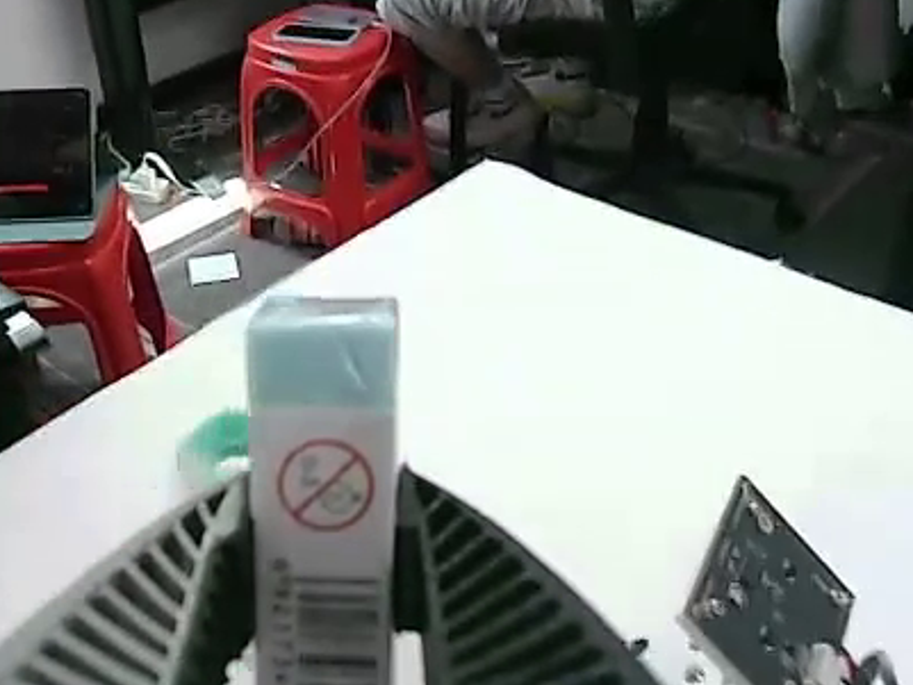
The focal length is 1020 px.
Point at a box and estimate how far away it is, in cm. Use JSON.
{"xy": [322, 447], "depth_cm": 11.1}
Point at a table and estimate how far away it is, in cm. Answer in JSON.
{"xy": [636, 333], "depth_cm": 69.0}
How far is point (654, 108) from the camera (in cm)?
217.4
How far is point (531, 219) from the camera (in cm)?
82.5
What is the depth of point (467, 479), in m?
0.59
